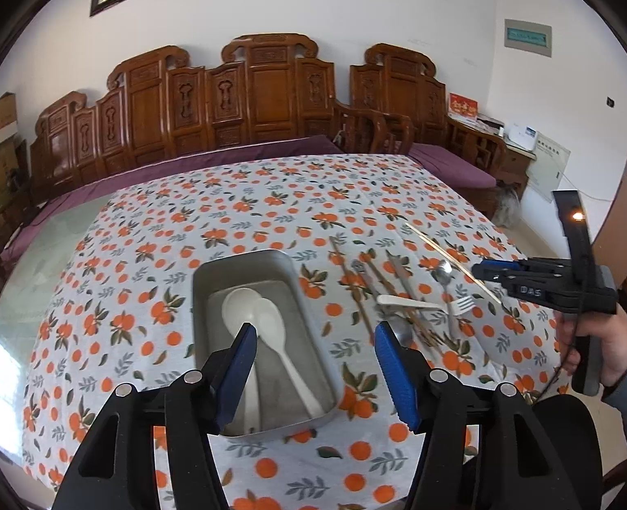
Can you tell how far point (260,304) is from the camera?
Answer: approximately 0.286m
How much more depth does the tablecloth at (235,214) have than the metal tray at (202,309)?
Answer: approximately 0.197m
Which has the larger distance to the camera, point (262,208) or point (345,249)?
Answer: point (262,208)
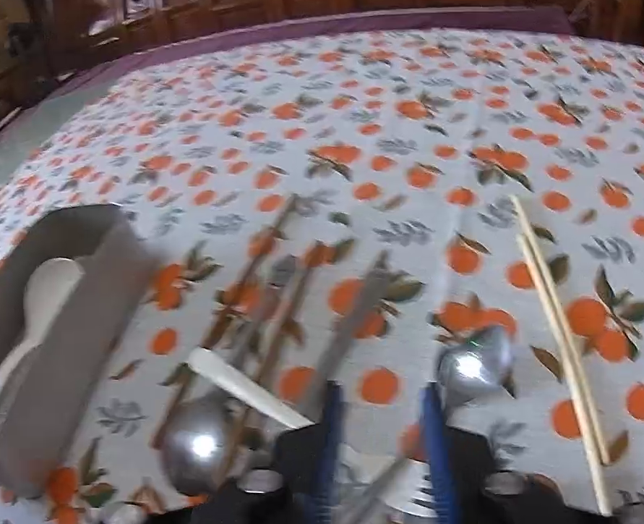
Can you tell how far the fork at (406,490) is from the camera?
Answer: approximately 0.176m
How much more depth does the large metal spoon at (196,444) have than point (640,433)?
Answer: approximately 0.051m
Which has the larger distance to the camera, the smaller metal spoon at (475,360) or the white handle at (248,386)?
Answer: the white handle
